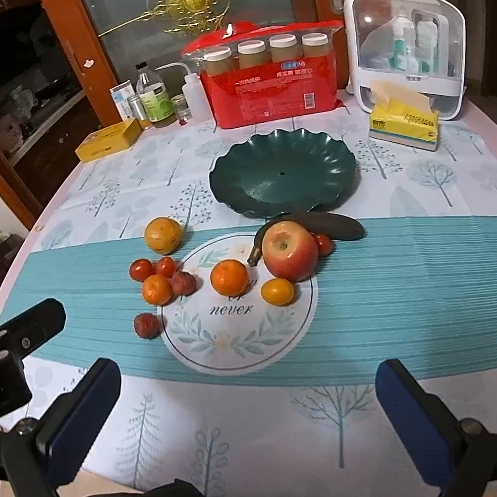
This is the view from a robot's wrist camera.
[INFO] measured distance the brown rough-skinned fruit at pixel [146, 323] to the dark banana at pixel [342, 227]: 0.269m.
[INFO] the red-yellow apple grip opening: 0.065m.
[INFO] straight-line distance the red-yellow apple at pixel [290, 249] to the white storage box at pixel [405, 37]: 0.578m.
